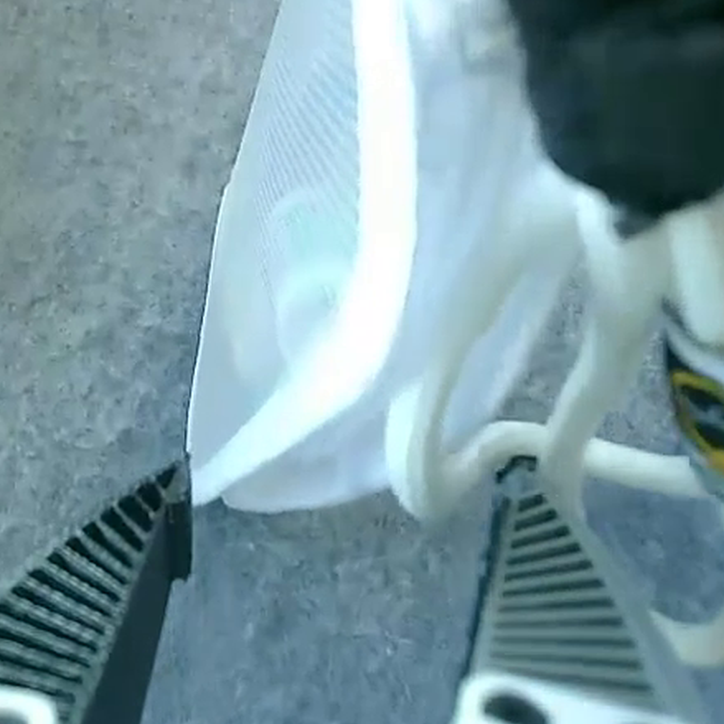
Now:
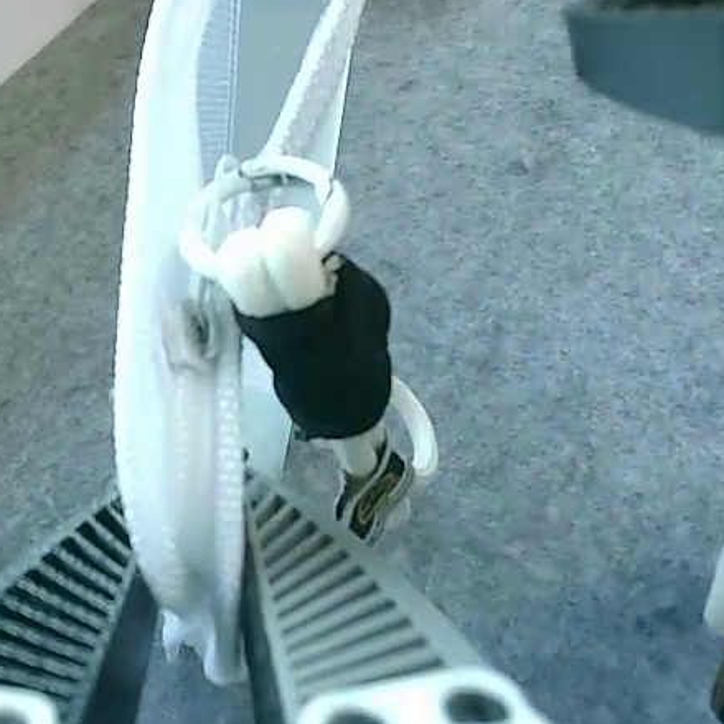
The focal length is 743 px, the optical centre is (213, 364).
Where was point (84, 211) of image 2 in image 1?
[2, 97]
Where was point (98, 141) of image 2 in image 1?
out of view
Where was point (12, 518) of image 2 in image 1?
out of view
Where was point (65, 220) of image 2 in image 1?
out of view
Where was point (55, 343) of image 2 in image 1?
[1, 256]
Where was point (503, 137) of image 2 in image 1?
out of view
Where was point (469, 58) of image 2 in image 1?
out of view
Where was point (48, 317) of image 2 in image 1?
out of view
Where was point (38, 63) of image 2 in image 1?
out of view
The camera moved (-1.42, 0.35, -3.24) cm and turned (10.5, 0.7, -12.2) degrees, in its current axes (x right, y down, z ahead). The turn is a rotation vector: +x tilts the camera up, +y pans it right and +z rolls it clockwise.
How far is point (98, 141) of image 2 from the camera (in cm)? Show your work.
In image 1: out of view, so can't triangulate
Estimated depth ≈ 44.7 cm
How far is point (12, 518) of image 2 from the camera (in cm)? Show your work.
In image 1: out of view, so can't triangulate
Estimated depth ≈ 31.6 cm
